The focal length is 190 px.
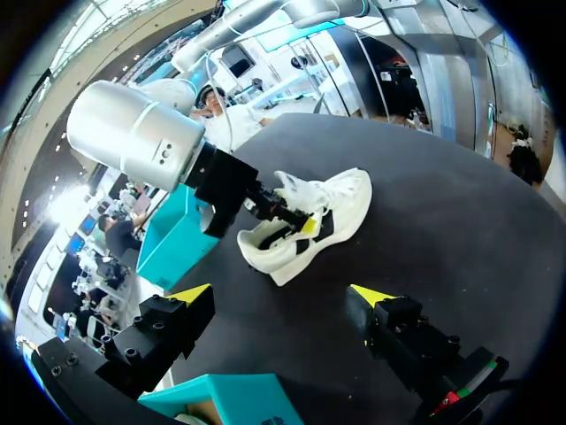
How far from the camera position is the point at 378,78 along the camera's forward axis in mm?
1441

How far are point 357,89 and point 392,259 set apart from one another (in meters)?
2.069

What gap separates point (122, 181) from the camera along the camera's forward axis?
4066mm

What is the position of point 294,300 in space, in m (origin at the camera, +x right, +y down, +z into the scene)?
(0.023, 0.151, 0.315)

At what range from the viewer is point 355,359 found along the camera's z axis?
0.197m

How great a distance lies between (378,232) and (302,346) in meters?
0.239

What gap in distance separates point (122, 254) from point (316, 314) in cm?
194.2

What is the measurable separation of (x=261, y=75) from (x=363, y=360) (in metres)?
6.028

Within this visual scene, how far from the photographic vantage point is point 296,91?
13.469 ft

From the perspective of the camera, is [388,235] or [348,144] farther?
[348,144]

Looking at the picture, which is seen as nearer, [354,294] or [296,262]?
[354,294]

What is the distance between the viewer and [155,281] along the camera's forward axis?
1.653ft

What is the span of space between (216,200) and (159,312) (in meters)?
0.170

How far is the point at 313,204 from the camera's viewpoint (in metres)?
0.303

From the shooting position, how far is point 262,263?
1.010ft

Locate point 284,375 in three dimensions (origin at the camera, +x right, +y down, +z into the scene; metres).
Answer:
(0.005, 0.262, 0.226)

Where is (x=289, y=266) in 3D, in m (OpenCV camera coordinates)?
(0.015, 0.088, 0.328)

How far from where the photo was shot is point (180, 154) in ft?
0.547

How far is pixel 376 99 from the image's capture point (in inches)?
64.68

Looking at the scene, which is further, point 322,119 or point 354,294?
point 322,119

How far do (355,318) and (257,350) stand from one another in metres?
0.284

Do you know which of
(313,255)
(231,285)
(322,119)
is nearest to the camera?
(313,255)

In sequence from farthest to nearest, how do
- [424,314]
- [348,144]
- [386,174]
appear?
[348,144] → [386,174] → [424,314]
